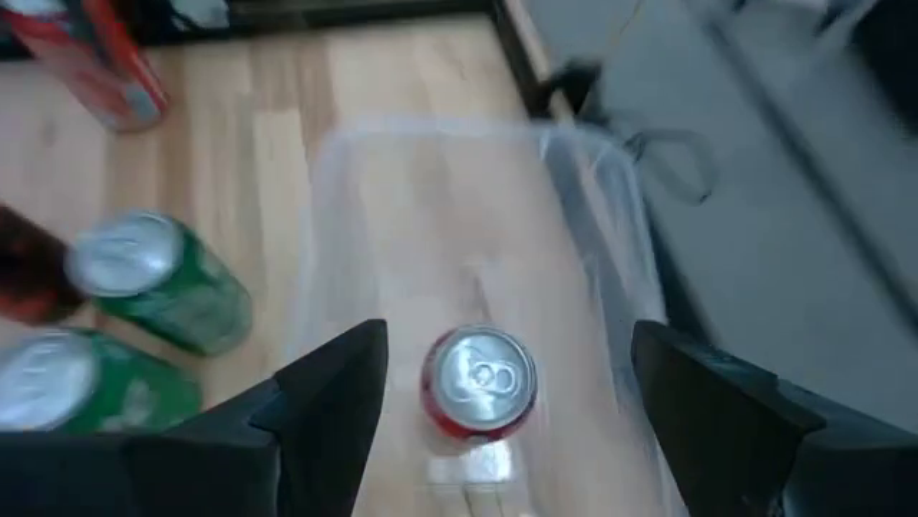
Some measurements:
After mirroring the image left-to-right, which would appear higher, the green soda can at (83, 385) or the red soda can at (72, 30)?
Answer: the red soda can
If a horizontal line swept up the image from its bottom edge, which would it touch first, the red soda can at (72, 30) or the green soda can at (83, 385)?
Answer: the green soda can
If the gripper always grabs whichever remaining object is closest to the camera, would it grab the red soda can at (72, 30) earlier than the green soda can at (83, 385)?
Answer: no
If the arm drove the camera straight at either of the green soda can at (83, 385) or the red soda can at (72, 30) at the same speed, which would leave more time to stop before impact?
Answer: the red soda can
